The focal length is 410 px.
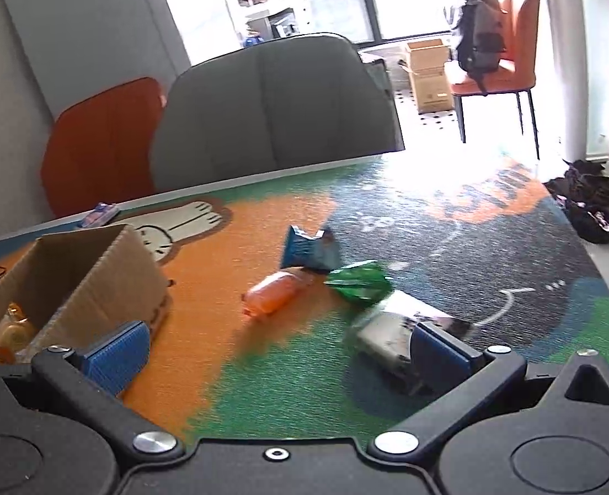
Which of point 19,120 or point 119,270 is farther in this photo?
point 19,120

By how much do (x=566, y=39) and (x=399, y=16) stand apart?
5.615ft

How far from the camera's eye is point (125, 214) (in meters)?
0.620

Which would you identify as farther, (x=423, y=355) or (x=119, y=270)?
(x=119, y=270)

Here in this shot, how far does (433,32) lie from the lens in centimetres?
273.5

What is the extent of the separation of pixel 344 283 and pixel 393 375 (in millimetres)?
80

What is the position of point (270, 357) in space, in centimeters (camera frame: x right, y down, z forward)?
(-2.7, 8.8, 32.1)

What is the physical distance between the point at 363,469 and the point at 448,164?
19.17 inches

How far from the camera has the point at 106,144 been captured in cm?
95.9

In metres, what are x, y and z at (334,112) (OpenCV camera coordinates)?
(0.054, -0.232, 0.688)

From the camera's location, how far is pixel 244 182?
23.26 inches

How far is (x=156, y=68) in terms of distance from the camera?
94.5 cm

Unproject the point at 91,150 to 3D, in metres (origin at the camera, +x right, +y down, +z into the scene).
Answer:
(-0.560, -0.251, 0.963)

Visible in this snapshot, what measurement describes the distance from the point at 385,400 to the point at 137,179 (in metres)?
0.902

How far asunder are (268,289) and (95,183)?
84.9 cm

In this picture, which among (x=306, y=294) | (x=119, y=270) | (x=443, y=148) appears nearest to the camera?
(x=119, y=270)

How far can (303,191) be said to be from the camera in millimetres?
525

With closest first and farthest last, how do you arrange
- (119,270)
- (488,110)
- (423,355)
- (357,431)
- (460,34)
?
(423,355) → (357,431) → (119,270) → (460,34) → (488,110)

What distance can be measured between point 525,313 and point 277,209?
31.8 cm

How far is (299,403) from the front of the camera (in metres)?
0.280

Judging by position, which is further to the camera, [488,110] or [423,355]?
[488,110]

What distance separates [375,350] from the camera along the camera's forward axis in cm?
28.2

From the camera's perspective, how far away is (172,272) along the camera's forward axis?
17.82 inches
